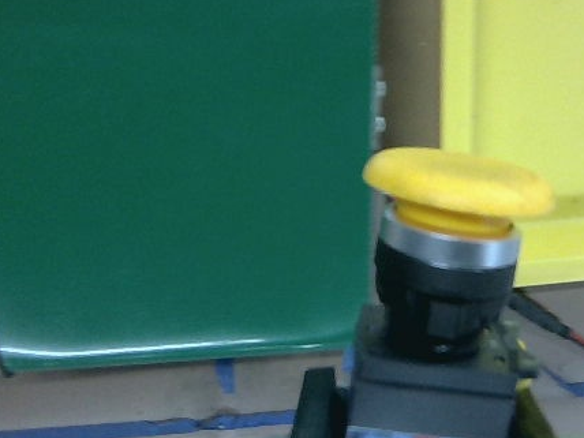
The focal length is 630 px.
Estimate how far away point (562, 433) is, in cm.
38.3
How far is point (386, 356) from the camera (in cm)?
12.9
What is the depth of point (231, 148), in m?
0.243
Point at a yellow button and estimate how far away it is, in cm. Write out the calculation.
Location: (446, 191)
Opposite edges: (365, 178), (549, 209)
Apparent size = √((549 − 365)² + (209 − 178)²) = 187 px
Actual size ≈ 4.1 cm
Distance = focal length × actual size ÷ apparent size = 630 × 4.1 ÷ 187 = 13.8 cm
